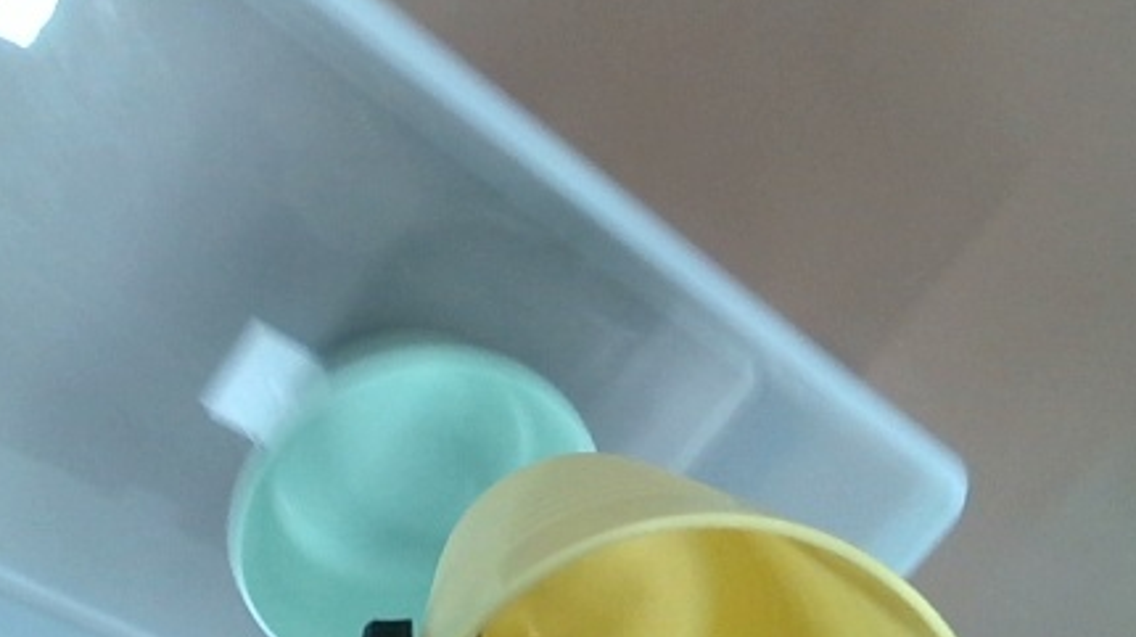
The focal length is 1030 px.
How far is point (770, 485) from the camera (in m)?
0.361
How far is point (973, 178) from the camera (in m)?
0.388
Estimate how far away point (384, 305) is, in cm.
34.9
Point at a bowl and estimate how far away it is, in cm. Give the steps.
Pixel: (381, 506)
Opposite edges: (253, 618), (503, 360)
Size in pixels = √((503 - 253)² + (618 - 360)²) = 359 px
True size ≈ 12.0 cm
Depth = focal length · true size / size in pixels = 1030 · 12.0 / 359 = 34.4 cm
